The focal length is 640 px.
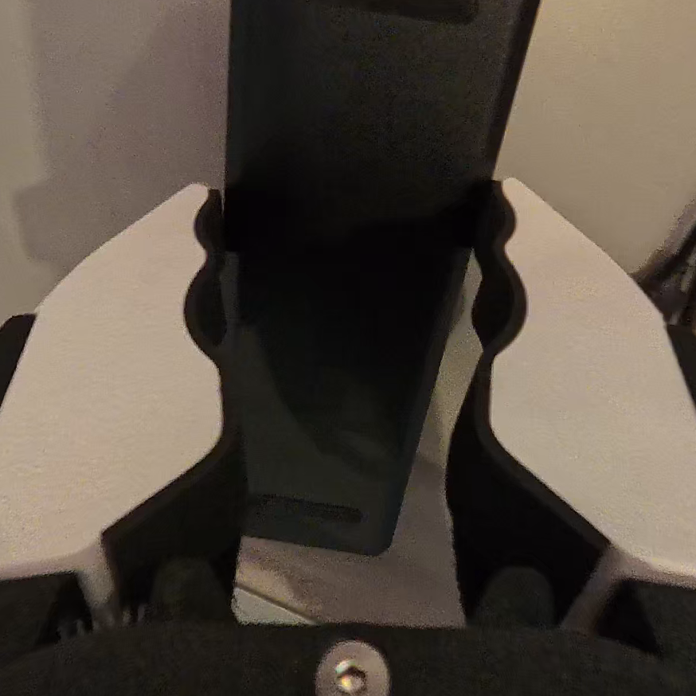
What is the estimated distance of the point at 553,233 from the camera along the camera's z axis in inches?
4.21

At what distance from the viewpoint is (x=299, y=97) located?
10.6cm

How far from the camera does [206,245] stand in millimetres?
107

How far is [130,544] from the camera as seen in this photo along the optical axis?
0.225 feet

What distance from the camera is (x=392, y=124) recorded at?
0.108m

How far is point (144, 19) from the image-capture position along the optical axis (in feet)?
0.438

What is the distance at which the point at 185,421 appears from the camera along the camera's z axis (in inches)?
3.08

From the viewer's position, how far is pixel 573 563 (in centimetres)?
6.9
